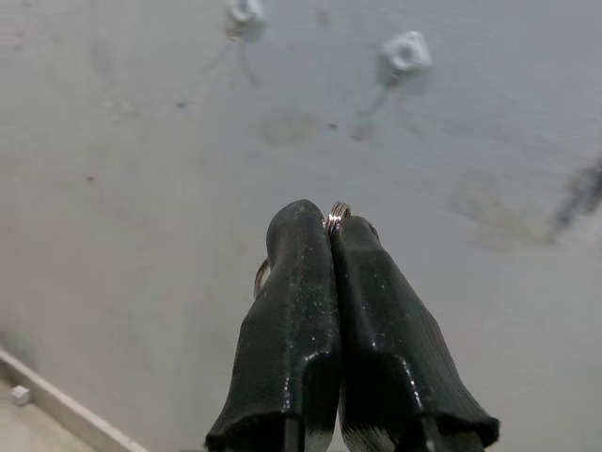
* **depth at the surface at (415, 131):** 46.3 cm
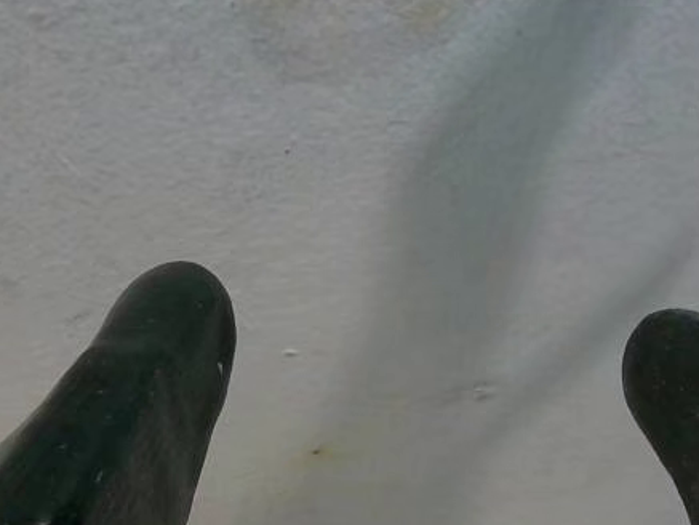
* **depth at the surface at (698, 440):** 8.0 cm
